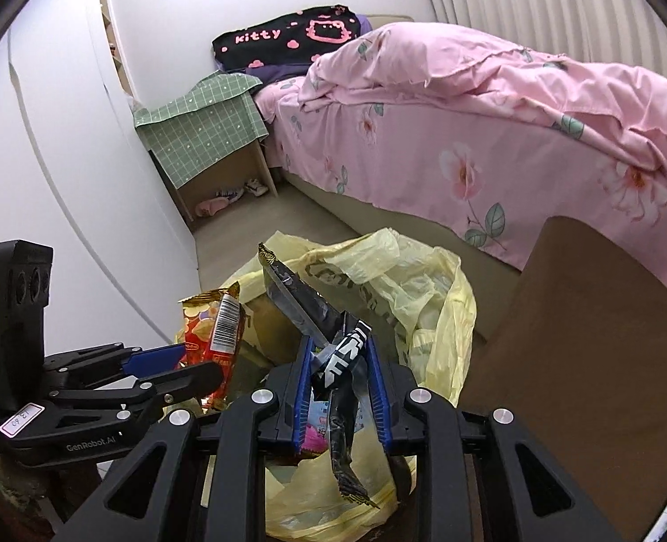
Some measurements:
As for the shelf at (213,156) and the dark wrapper at (332,359), the farther away is the shelf.
Looking through the camera, the black wrapper at (319,333) is about 12 cm away.
Point (520,290) is farther from the camera than point (169,377) by 5 cm.
The depth of point (474,275) is 53 cm.
